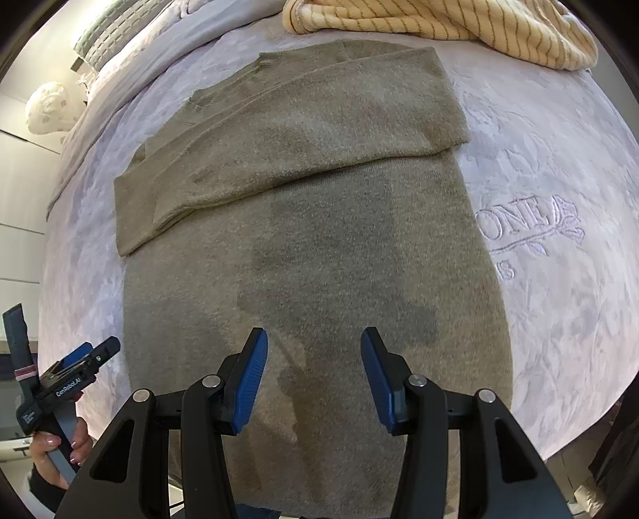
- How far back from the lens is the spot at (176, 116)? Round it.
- 28 centimeters.
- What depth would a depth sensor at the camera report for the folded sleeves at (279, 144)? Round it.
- 21 centimeters.
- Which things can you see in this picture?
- Brown-grey top, bed, striped yellow fabric, black grippers, a hand
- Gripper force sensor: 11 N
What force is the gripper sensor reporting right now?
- The gripper force sensor reads 11 N.
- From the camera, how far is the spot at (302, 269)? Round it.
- 18 centimeters.
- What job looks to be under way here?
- Folding a garment on a bed
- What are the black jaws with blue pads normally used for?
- Gripping and picking things up
